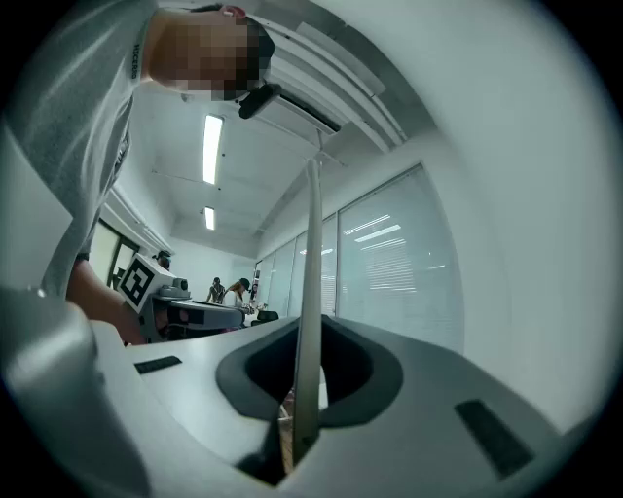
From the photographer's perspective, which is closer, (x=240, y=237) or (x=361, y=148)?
(x=361, y=148)

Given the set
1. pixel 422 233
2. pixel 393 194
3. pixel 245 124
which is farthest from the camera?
pixel 245 124

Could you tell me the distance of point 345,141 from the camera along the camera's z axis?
6.233ft

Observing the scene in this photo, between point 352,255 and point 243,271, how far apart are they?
13.557 ft

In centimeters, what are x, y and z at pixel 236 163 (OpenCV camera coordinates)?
(-135.7, -148.9, 231.0)

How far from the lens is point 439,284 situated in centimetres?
71.4

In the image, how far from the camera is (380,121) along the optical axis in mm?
1034

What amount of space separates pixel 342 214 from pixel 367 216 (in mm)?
393

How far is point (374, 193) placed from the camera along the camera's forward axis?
136.4cm

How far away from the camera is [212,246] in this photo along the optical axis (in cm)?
418.2

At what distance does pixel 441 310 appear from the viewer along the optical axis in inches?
25.88

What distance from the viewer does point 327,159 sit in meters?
2.238

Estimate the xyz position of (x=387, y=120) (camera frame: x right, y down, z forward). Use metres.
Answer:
(0.718, -1.170, 1.026)

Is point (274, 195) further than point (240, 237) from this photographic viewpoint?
No

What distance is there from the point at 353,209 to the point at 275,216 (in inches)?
116.05

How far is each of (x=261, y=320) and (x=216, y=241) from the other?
3.466 m

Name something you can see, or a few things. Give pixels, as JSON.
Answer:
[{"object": "notebook", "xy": [312, 243]}]

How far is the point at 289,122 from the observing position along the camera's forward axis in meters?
1.595
